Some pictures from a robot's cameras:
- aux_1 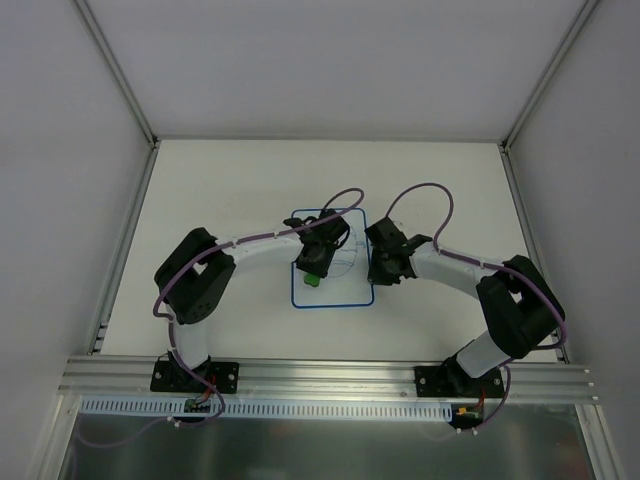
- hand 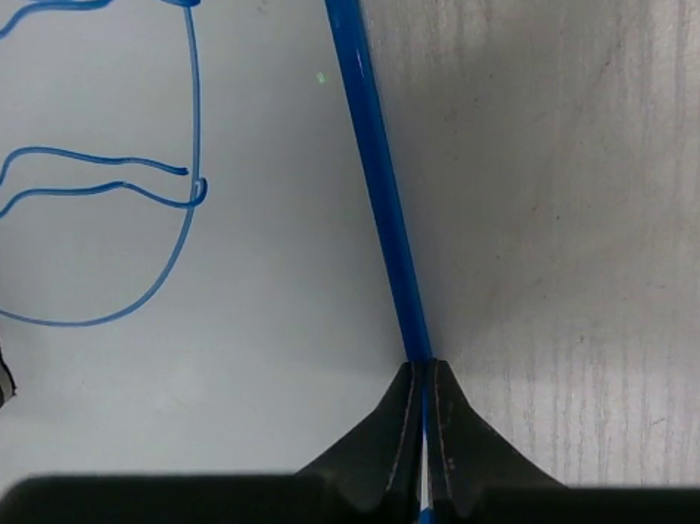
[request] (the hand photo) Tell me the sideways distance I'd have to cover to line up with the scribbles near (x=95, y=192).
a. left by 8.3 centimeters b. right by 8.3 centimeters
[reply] a
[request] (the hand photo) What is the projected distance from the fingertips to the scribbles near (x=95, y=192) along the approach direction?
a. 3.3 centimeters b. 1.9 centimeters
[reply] a
